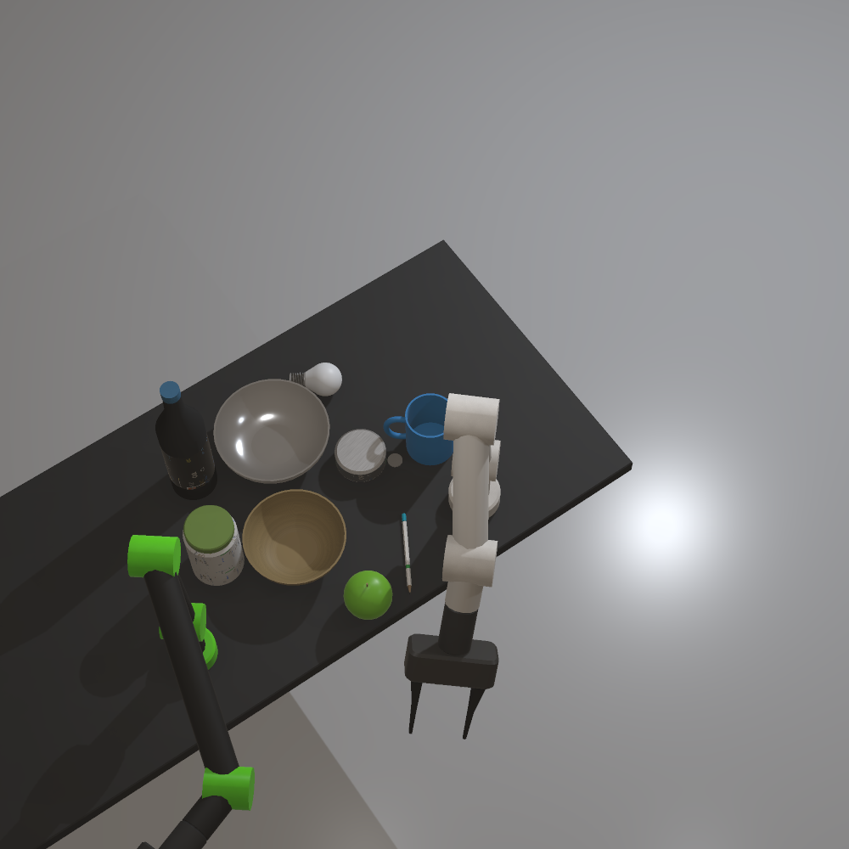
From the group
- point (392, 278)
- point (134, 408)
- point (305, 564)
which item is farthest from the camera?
point (134, 408)

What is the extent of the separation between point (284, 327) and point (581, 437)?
113.3 centimetres

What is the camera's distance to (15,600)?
2.71 meters

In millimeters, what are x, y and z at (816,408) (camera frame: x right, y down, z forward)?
(850, -34, 3689)

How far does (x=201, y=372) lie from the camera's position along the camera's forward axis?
374.2cm

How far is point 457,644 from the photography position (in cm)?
240.1

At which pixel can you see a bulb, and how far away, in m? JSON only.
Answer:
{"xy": [320, 379], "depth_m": 2.845}

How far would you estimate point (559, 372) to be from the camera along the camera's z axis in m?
3.74

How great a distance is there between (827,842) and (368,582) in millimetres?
1175

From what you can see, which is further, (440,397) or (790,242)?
(790,242)

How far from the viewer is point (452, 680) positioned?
2421 millimetres

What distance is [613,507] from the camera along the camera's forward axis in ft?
11.74

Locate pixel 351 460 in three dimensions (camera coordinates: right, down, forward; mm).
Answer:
(-119, 59, 2791)

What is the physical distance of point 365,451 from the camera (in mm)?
2799

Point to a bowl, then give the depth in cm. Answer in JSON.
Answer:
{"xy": [272, 430], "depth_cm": 285.4}

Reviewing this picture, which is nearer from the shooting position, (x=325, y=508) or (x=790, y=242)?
(x=325, y=508)

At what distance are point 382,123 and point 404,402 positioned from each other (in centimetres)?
136.7

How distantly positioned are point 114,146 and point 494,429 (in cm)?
202.2

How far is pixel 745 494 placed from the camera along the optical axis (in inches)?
141.39
